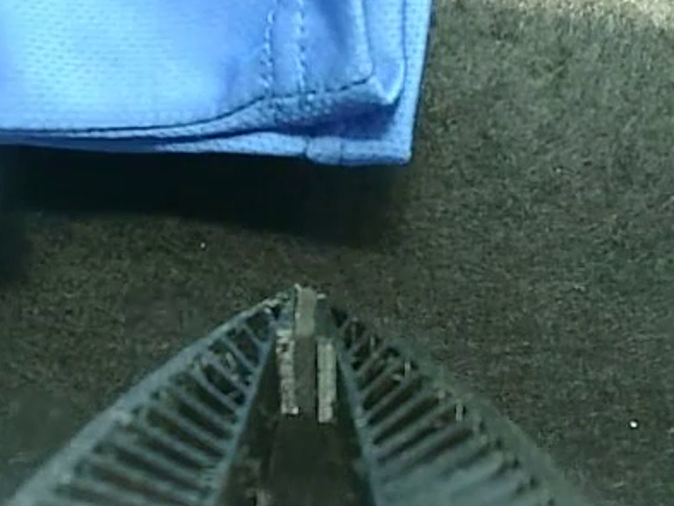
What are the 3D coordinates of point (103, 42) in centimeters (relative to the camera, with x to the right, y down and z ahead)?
(-3.9, -3.5, 12.8)

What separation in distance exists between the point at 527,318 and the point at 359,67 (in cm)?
6.0

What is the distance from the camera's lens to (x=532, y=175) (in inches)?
5.73

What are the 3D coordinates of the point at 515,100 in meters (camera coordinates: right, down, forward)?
(0.034, -0.029, 0.145)

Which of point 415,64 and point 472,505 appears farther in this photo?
point 415,64

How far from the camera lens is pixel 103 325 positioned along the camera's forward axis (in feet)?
0.479

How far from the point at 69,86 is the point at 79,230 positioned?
0.029 m

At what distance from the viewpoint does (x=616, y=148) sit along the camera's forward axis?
5.74 inches

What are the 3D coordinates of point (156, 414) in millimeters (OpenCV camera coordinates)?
(-23, 20, 101)

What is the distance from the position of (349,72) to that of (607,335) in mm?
72

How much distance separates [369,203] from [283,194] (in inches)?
0.64

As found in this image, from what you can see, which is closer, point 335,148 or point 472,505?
point 472,505

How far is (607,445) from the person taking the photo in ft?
0.490

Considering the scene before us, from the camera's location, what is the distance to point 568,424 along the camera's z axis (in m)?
0.149

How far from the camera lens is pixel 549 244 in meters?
0.146

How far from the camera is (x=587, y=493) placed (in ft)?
0.494

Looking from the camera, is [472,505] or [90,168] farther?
[90,168]

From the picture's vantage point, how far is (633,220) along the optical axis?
0.481ft

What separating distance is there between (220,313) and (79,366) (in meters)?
0.027

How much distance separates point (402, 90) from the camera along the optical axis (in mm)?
124

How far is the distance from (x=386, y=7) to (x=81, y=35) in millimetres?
51
